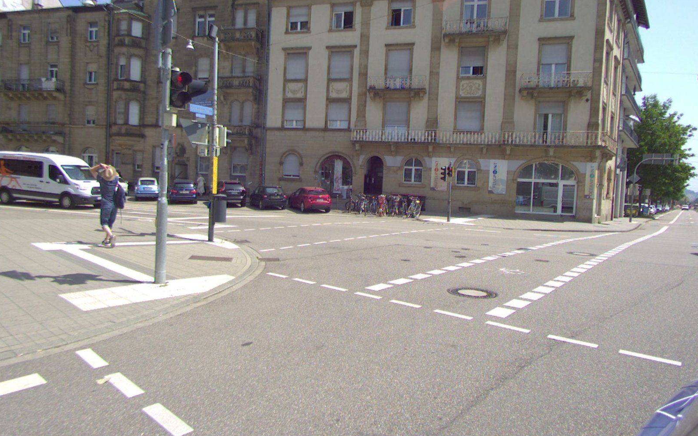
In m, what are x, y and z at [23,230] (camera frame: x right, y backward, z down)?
(-8.27, -10.50, 0.31)

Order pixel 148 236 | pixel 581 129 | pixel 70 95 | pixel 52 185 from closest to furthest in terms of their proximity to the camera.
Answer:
pixel 148 236 < pixel 52 185 < pixel 581 129 < pixel 70 95

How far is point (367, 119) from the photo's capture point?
31.1 m

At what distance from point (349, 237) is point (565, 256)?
616 cm

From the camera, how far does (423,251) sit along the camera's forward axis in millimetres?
11512

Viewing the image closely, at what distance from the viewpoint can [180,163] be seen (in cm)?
3585

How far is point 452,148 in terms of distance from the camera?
29.5m

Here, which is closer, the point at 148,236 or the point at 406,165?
the point at 148,236

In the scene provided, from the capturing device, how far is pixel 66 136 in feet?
120

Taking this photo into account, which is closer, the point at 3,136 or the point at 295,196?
the point at 295,196

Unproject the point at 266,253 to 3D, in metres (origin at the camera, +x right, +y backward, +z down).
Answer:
(-2.03, -10.46, 0.85)

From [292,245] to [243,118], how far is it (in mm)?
24026

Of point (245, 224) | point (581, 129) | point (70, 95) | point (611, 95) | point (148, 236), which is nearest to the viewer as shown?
point (148, 236)

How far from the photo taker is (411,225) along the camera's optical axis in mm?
19665

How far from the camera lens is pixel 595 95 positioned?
91.1 ft

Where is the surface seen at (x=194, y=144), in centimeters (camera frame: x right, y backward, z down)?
(-427, -1155, -195)

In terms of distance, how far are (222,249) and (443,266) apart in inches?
206

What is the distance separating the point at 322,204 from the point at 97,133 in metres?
24.0

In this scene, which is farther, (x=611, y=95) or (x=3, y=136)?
(x=3, y=136)

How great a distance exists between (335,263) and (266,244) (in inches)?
136

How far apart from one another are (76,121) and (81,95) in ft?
7.41

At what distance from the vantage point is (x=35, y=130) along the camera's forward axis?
3735cm

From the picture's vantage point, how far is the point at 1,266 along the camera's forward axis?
6.66 meters
